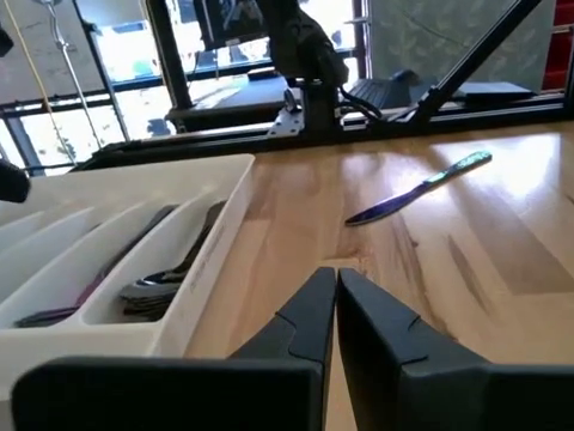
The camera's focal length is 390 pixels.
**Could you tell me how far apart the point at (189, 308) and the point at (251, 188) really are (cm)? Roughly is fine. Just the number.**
22

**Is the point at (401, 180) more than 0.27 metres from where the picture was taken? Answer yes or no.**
yes

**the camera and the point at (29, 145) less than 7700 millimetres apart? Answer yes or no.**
yes

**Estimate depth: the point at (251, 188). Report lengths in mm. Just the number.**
445

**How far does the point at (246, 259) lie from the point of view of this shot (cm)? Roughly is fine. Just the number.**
34

